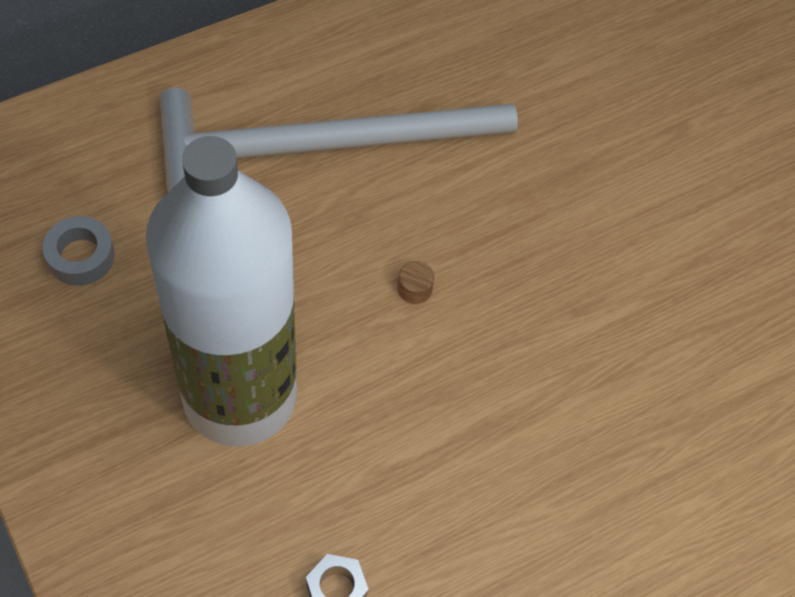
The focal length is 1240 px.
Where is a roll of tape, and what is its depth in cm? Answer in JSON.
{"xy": [70, 235], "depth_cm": 100.2}
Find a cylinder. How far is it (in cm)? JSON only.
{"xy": [416, 282], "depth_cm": 98.6}
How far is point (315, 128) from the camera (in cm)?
105.0
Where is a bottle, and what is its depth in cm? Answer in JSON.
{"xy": [226, 296], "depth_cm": 73.2}
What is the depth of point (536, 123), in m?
1.097
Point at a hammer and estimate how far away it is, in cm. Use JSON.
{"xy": [325, 131], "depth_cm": 105.0}
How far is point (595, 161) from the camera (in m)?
1.081
